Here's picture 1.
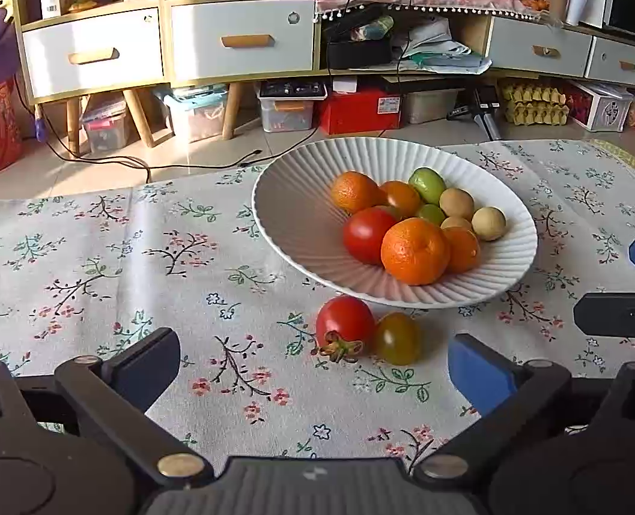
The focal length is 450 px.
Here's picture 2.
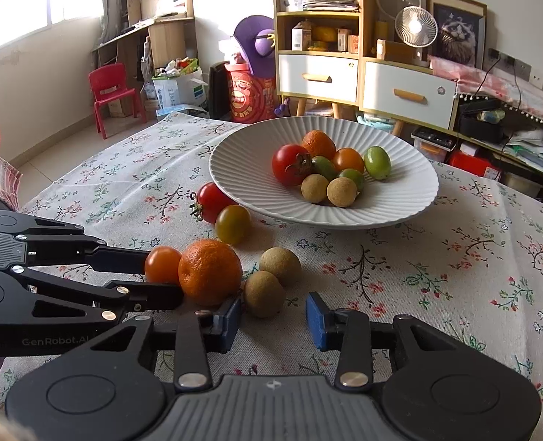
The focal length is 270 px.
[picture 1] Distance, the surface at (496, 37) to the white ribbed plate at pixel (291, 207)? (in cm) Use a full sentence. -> Measured in 3D, the distance from the surface at (496, 37) to the white ribbed plate at pixel (291, 207) is 114.7 cm.
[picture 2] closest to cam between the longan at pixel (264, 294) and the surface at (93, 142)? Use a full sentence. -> Weighing the longan at pixel (264, 294) against the surface at (93, 142) for camera distance, the nearer is the longan at pixel (264, 294).
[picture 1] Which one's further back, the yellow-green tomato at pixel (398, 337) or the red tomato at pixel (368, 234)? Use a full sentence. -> For the yellow-green tomato at pixel (398, 337) versus the red tomato at pixel (368, 234), the deeper object is the red tomato.
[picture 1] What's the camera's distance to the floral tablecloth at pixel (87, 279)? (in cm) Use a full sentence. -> The distance between the lens and the floral tablecloth at pixel (87, 279) is 29.0 cm.
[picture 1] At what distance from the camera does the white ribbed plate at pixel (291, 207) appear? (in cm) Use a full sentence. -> The white ribbed plate at pixel (291, 207) lies at roughly 32.1 cm from the camera.
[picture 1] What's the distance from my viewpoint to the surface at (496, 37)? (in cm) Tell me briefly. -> The scene depth at the surface at (496, 37) is 112.5 cm.
